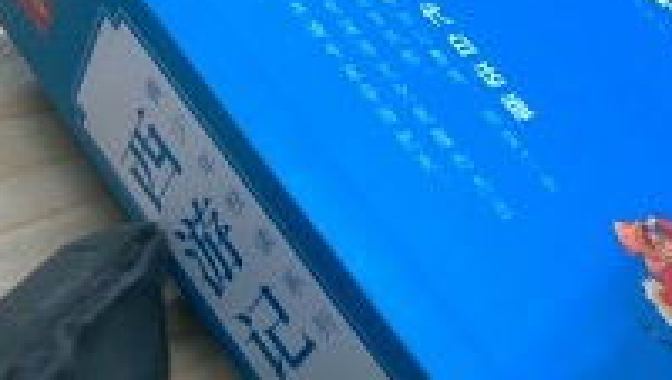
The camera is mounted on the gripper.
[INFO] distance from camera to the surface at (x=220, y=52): 8.7 centimetres
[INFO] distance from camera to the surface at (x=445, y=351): 7.5 centimetres
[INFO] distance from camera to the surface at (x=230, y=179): 8.4 centimetres
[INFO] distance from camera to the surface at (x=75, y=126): 9.7 centimetres
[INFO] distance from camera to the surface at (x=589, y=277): 9.1 centimetres
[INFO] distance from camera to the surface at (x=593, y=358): 8.3 centimetres
